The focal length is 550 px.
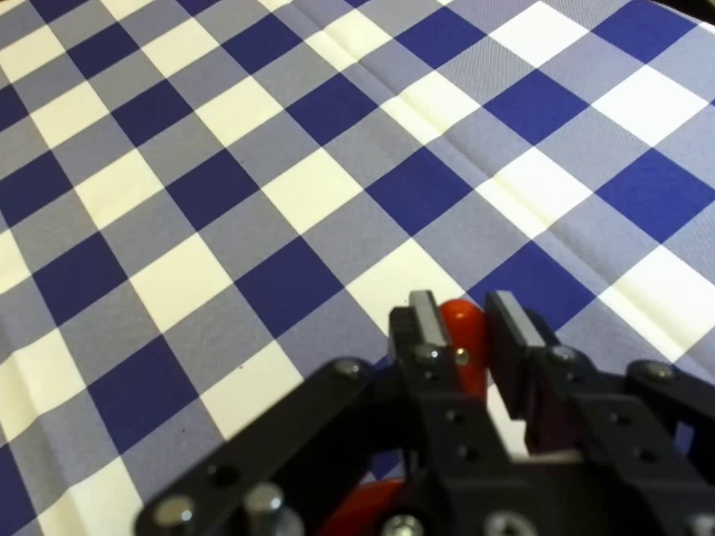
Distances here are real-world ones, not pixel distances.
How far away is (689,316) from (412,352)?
0.177 metres

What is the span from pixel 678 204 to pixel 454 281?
0.118 m

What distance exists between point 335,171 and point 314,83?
7.5cm

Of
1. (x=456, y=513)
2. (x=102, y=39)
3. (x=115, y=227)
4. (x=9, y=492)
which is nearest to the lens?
(x=456, y=513)

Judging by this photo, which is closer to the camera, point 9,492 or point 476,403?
point 476,403

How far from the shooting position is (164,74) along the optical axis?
37.9 centimetres

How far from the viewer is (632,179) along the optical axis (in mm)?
282

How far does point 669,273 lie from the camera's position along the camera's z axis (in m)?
0.255

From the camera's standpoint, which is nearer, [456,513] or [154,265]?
[456,513]

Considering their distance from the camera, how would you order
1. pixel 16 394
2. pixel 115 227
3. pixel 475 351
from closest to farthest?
pixel 475 351, pixel 16 394, pixel 115 227

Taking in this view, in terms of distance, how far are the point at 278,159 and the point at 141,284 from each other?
0.349 ft

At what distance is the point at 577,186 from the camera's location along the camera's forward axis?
286 mm

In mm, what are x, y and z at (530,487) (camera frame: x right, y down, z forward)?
(25, 32, 79)

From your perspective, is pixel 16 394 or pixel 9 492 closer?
pixel 9 492

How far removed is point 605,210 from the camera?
27.7 centimetres

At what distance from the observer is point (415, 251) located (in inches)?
11.13

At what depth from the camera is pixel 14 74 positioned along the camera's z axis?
40.5cm

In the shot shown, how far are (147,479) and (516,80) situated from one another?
292 mm

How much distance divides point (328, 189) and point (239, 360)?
108 millimetres

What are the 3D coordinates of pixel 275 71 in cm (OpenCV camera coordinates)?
(-5.4, -13.1, 36.4)

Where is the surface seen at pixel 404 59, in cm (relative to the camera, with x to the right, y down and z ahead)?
(3.0, -13.3, 35.0)

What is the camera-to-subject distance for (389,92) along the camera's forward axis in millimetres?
338

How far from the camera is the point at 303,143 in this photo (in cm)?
33.0
